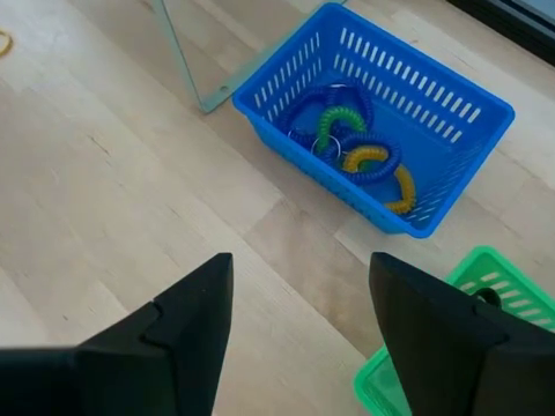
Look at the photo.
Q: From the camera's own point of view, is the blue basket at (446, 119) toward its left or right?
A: Right
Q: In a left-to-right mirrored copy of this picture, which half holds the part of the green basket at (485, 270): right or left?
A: Left
